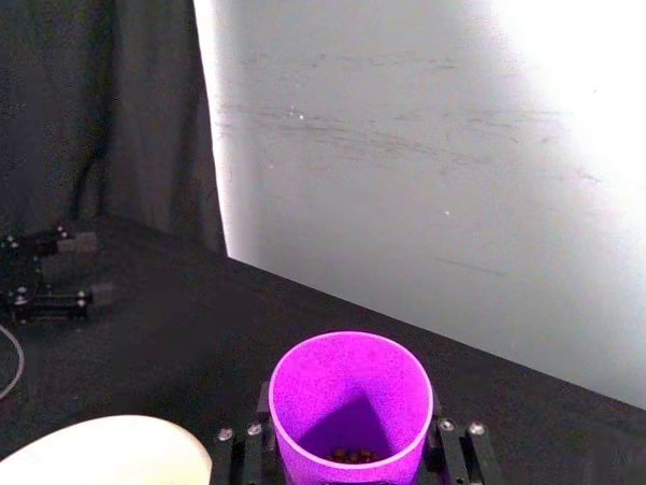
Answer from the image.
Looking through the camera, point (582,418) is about 0.360 metres away.
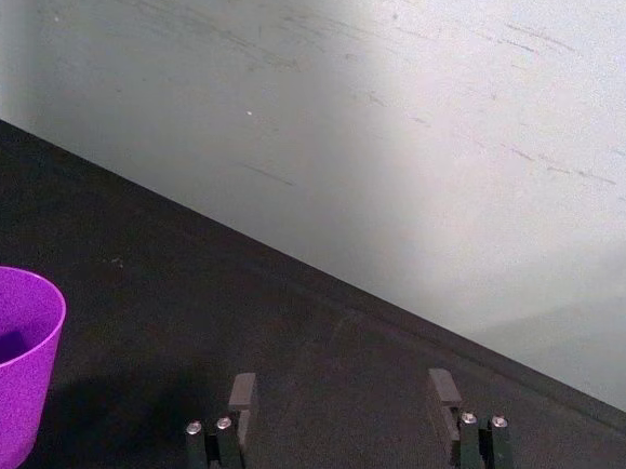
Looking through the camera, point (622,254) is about 0.603 metres away.
